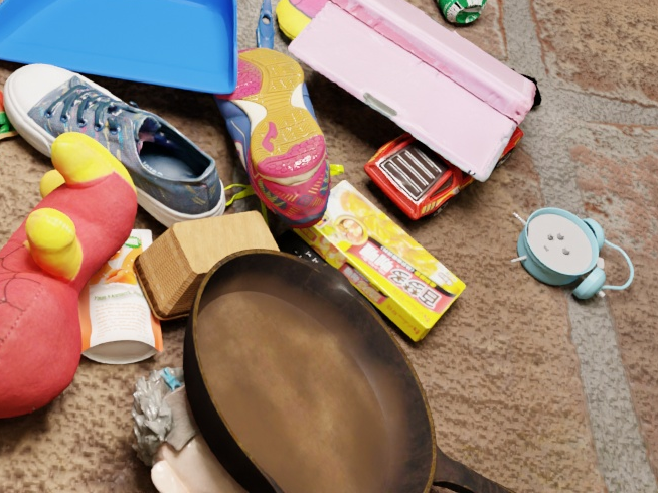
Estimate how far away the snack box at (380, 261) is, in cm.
84.6
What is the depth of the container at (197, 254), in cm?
77.6
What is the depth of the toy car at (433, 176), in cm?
93.3
